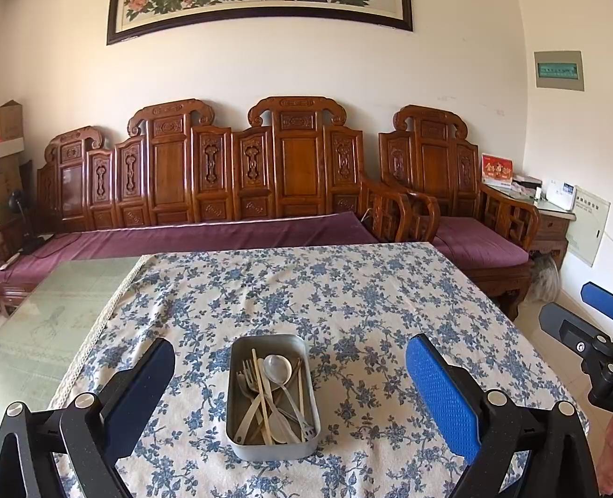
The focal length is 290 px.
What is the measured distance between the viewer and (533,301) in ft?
4.652

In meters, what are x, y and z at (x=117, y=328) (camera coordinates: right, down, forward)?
(-0.420, 0.176, 0.527)

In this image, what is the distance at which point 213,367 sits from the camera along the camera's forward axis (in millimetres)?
462

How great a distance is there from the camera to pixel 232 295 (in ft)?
2.196

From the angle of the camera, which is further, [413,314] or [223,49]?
[223,49]

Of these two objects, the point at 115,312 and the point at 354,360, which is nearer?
the point at 354,360

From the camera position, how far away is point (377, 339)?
1.781 feet

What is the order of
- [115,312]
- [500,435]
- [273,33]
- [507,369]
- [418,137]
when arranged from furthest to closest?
[418,137], [273,33], [115,312], [507,369], [500,435]

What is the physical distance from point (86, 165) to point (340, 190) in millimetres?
1526

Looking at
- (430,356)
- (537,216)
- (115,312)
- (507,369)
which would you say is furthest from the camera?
(537,216)

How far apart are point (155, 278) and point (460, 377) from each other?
0.786 m

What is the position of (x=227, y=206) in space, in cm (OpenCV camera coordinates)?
(-41.7, -22.5, 147.9)

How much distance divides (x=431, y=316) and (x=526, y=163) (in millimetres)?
1910

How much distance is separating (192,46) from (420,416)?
1815 mm

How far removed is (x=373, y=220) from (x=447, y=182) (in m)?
0.648

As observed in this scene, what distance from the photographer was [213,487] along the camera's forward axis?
0.263m

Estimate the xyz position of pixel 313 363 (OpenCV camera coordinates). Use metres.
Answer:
(0.014, 0.203, 0.486)

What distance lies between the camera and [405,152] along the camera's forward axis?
152.8 centimetres

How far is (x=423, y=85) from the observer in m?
1.438

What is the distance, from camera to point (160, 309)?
1.966ft

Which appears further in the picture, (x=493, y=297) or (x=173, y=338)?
(x=493, y=297)

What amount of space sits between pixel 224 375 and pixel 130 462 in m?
0.228

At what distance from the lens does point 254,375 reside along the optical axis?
422 millimetres
